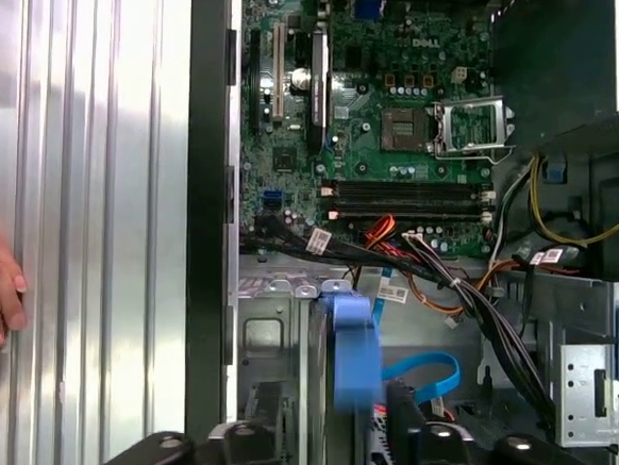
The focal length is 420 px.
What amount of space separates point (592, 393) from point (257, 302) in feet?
0.857

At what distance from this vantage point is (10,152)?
0.382m

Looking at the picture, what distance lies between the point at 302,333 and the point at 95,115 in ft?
0.965

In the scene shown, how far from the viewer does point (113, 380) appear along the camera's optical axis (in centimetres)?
38.3

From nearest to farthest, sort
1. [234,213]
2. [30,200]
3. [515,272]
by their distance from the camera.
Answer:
[234,213], [515,272], [30,200]

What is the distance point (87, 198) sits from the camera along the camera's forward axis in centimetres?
38.6

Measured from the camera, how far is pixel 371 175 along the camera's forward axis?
390 millimetres

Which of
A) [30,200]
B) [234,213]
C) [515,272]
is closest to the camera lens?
[234,213]

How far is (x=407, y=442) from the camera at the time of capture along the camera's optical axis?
0.110 metres

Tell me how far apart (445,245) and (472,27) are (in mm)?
211

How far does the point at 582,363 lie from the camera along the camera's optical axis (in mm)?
250

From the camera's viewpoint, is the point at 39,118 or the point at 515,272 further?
the point at 39,118

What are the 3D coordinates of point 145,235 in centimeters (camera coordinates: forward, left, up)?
(38.8, 15.1, -0.3)

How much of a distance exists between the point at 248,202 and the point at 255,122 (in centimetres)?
7.2

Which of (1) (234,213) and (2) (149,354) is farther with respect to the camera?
(2) (149,354)

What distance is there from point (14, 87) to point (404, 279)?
39.3 cm

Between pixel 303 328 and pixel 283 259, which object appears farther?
pixel 283 259

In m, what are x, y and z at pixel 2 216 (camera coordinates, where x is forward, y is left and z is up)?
(0.380, 0.280, 0.015)

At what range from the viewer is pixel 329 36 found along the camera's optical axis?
0.320 meters

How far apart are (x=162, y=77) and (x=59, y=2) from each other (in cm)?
11.8

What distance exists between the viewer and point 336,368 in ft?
0.669

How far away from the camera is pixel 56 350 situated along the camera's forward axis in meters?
0.381

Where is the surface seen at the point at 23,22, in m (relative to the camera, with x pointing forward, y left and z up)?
(0.386, 0.264, 0.194)
